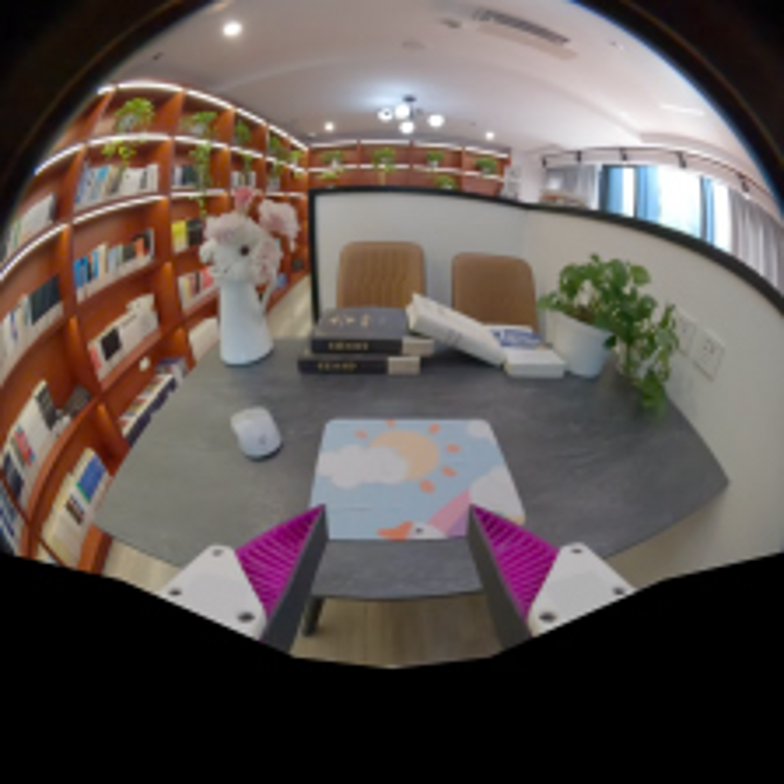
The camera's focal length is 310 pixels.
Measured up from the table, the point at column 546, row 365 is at 25 mm.
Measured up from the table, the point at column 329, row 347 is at 47 mm.
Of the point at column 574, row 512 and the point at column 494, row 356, the point at column 574, row 512 is lower.
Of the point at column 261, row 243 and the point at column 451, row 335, the point at column 451, row 335 is lower.
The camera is 306 mm above the table.
